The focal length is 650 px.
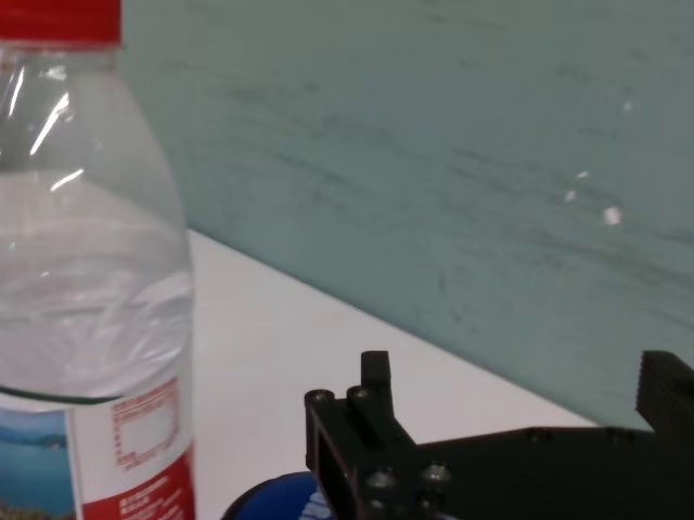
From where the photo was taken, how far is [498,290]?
1.399 ft

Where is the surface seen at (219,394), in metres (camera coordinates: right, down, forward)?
(-0.083, 0.076, 0.397)

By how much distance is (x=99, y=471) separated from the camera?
17.8 cm

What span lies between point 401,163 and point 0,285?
331 millimetres

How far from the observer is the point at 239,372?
1.387ft

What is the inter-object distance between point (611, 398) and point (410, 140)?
0.682 feet

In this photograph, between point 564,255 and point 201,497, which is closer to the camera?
point 201,497

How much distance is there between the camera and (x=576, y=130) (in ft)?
1.198

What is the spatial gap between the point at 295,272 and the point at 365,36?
0.692ft

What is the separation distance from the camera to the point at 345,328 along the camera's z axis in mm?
487

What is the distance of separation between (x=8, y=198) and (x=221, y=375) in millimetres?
271

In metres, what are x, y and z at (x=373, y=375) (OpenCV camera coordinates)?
(0.004, 0.026, 0.163)

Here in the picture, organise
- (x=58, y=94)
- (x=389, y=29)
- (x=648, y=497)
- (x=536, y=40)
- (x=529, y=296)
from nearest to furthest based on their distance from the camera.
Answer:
(x=648, y=497) → (x=58, y=94) → (x=536, y=40) → (x=529, y=296) → (x=389, y=29)

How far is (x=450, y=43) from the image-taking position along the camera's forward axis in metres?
0.409

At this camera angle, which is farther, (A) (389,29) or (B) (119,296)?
(A) (389,29)

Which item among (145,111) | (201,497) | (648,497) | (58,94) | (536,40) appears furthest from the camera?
(145,111)

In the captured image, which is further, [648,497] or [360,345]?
[360,345]

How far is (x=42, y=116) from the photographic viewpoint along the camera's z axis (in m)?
0.160

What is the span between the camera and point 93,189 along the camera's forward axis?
6.48 inches

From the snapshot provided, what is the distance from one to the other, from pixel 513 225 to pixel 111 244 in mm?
289

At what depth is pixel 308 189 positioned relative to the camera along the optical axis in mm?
536

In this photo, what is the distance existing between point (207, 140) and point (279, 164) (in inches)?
4.18

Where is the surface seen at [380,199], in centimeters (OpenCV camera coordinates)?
(1.7, -5.1, 48.2)
